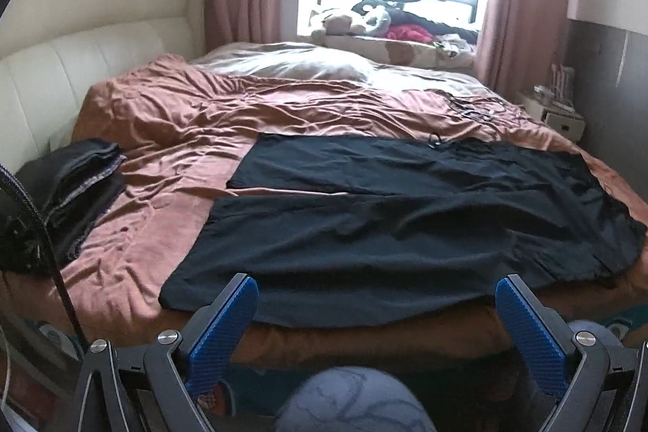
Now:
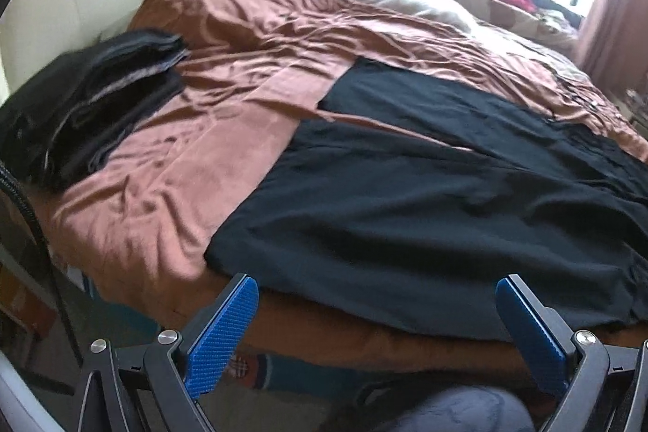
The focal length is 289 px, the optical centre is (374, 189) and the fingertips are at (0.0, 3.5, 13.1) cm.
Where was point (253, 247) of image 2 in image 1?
[189, 290]
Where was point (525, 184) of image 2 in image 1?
[392, 208]
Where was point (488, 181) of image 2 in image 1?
[357, 214]
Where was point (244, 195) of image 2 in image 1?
[180, 260]
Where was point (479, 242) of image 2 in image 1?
[349, 260]
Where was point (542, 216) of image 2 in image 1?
[413, 228]
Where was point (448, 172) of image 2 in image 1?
[323, 215]
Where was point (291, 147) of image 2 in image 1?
[208, 221]
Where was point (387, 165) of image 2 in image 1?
[277, 220]
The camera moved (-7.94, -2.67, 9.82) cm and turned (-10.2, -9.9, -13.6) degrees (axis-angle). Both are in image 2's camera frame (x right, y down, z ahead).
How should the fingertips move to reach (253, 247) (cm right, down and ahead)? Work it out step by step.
Same point in image 1: (189, 290)
Lens distortion: too large to triangulate
Depth ~ 19.6 cm
Right of the camera ~ -8.9 cm
Down from the camera ~ 4.2 cm
From the fingertips = (right, down, depth) - fingertips = (-8.9, 4.2, 19.6) - (0.0, 3.5, 13.1) = (-8.9, 0.7, 6.5) cm
Between the fingers? no
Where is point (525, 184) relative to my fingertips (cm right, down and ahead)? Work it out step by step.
Same point in image 1: (392, 208)
Lens distortion: too large to triangulate
Depth ~ 30.3 cm
Right of the camera ~ 17.6 cm
Down from the camera ~ -0.6 cm
From the fingertips = (right, down, depth) - fingertips = (17.6, -0.6, 30.3) - (0.0, 3.5, 13.1) = (17.6, -4.1, 17.2) cm
Between the fingers? no
